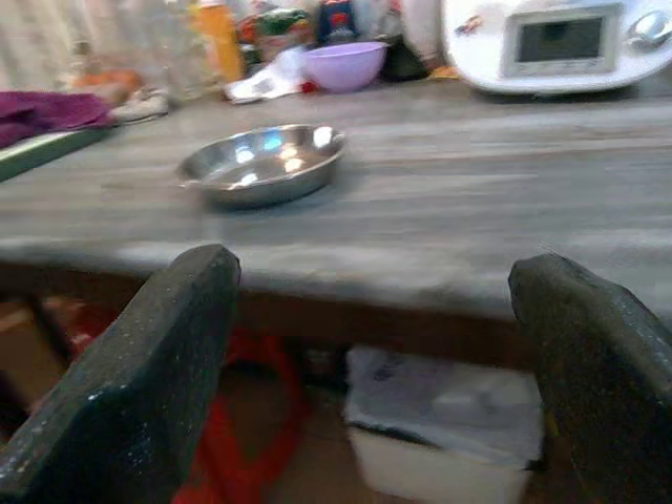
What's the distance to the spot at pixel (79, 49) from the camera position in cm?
102.9 cm

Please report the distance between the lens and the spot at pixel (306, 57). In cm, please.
74.2 cm

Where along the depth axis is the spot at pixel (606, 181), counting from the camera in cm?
30.7 cm

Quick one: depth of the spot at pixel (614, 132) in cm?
39.1 cm

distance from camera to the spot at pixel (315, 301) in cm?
25.8 cm

